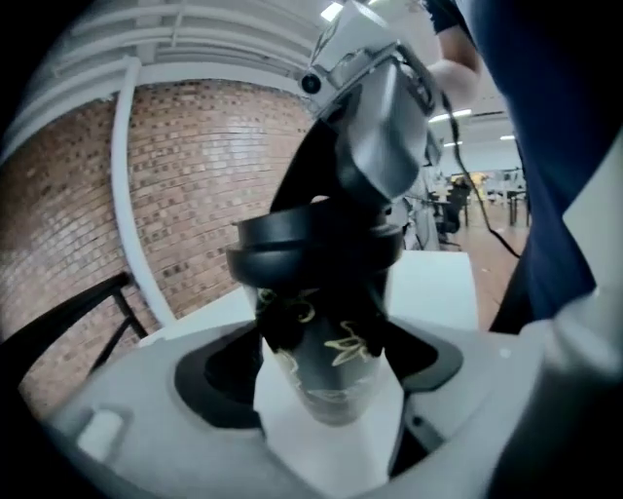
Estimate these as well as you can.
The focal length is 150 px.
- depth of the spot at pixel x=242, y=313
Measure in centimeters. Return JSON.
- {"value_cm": 33.2}
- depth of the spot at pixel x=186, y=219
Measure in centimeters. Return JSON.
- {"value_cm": 73.6}
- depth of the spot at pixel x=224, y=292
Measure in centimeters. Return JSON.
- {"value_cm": 90.6}
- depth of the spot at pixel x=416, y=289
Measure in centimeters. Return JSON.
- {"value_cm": 27.1}
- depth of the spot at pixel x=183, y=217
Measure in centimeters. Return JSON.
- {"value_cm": 72.2}
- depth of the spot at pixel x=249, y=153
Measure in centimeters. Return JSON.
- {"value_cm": 96.6}
